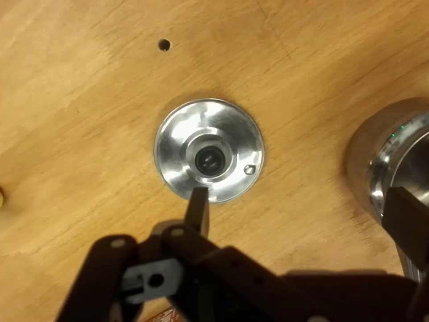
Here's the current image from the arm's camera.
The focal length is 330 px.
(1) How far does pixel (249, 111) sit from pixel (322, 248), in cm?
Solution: 15.7 centimetres.
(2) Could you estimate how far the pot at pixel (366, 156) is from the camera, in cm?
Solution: 24.9 centimetres.
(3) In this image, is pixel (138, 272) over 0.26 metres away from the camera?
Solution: No.
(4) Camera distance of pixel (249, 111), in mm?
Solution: 283 millimetres.
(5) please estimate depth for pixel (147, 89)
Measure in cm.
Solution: 27.9 centimetres.
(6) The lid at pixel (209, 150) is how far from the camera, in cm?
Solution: 26.6 centimetres.
